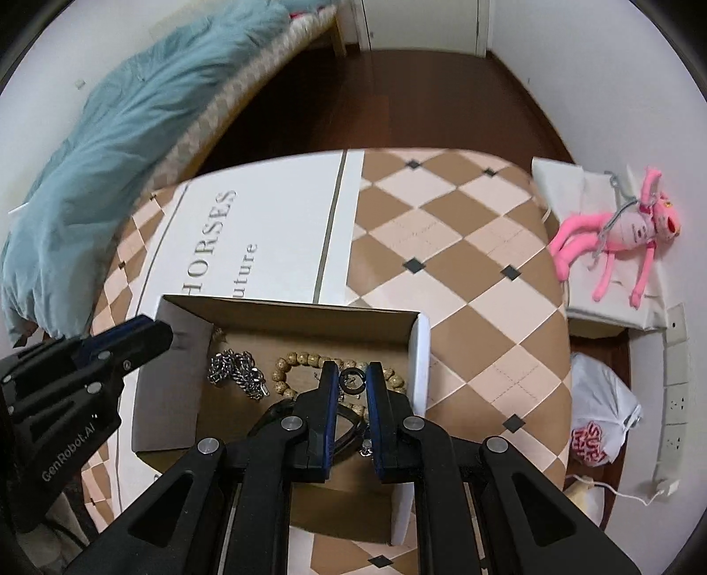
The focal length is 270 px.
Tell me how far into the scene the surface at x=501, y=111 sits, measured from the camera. 0.921 metres
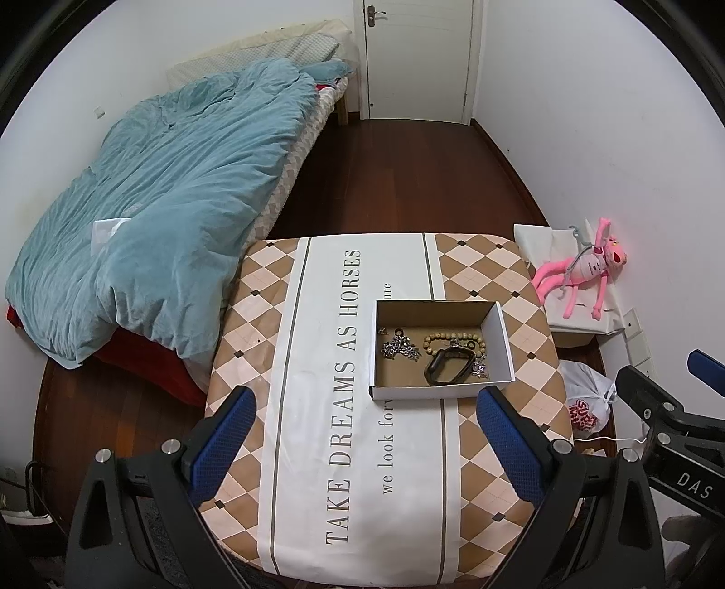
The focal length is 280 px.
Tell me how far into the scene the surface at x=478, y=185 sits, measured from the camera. 1.384 metres
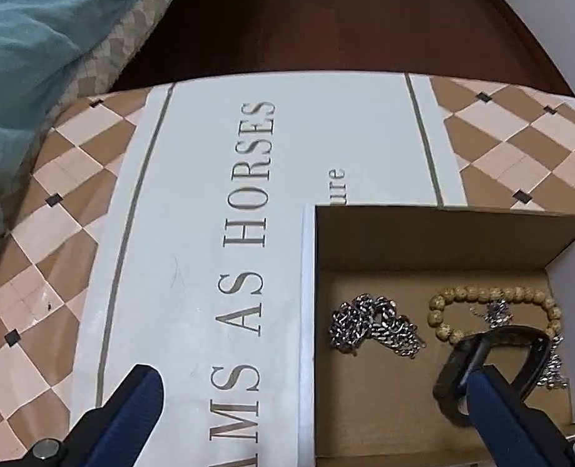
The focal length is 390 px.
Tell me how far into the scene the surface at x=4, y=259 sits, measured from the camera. 0.257 metres
